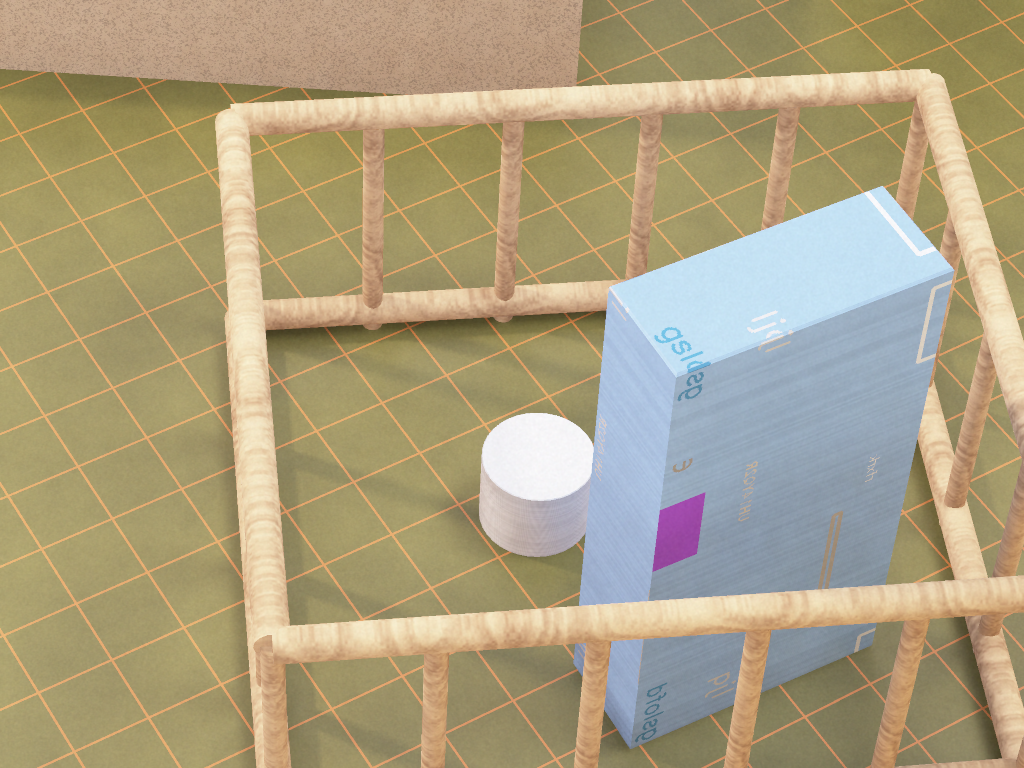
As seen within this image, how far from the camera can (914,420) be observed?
0.93m

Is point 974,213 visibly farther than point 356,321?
No

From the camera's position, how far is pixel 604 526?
0.94 m

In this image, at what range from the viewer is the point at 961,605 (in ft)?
2.93

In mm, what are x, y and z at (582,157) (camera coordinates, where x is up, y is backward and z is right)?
(88, -1166, 27)

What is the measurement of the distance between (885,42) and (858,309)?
373mm

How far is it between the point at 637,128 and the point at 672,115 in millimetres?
16

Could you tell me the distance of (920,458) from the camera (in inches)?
42.20

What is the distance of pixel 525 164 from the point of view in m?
1.16

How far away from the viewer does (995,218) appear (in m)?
1.15

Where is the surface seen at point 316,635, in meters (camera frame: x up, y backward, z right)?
(-0.073, -0.872, -0.057)

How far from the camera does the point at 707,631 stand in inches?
34.86

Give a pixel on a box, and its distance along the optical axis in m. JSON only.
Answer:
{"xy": [757, 442], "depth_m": 0.889}

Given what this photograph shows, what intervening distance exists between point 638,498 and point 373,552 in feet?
0.52

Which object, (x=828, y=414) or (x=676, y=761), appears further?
(x=676, y=761)

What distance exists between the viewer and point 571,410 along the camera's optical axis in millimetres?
1080

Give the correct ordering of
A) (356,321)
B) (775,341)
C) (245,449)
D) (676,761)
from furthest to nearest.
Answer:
(356,321) > (676,761) > (245,449) > (775,341)

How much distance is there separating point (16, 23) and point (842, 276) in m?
0.43
